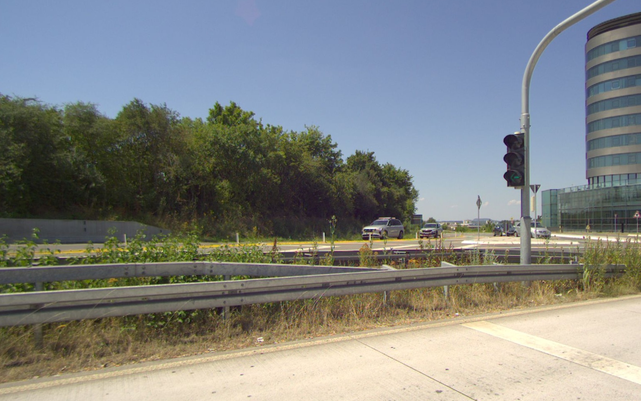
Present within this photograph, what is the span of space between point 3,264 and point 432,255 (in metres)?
7.07

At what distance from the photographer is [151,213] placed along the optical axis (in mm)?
24904

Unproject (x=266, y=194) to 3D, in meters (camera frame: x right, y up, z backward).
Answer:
(-4.45, 0.48, -34.17)

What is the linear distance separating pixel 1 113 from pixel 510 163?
22347mm

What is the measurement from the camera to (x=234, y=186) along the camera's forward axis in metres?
29.9

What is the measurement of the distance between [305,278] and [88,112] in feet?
74.5

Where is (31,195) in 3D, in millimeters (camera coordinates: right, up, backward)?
(-13775, 179, -20527)

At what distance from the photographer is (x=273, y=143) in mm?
34708

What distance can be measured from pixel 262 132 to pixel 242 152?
349cm

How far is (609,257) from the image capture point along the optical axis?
10015mm

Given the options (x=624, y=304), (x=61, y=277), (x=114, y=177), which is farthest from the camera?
(x=114, y=177)

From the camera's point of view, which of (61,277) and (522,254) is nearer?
(61,277)

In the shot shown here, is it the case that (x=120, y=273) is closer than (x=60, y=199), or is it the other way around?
(x=120, y=273)

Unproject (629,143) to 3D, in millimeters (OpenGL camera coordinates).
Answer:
(58435, 10499, -73638)

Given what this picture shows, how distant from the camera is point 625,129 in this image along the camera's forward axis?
7397 centimetres

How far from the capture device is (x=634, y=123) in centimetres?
7309

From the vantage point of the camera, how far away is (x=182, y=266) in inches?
202

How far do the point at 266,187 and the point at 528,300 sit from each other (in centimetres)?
2798

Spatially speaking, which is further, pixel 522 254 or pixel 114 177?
pixel 114 177

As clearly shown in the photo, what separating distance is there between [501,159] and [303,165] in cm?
2576

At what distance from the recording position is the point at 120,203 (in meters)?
24.2

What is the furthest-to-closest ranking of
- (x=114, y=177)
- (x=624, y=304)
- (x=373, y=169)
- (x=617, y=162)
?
(x=617, y=162), (x=373, y=169), (x=114, y=177), (x=624, y=304)

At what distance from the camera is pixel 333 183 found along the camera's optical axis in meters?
38.5
